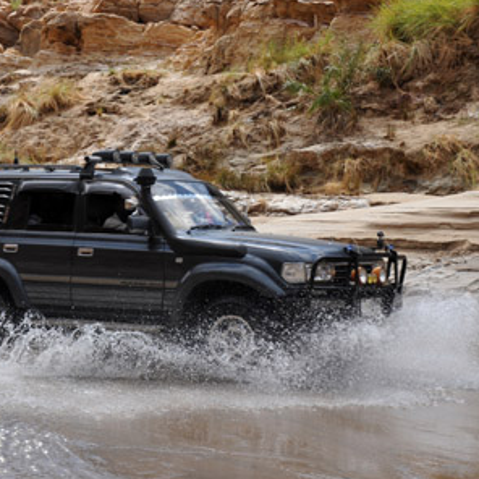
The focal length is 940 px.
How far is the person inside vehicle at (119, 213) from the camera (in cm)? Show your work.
Edges: (102, 225), (131, 225)
Real size: about 25.9 cm
Size in pixels = 131 - 102 = 29 px
Distance = focal length * real size / size in pixels = 940 * 25.9 / 29 = 839.5 cm
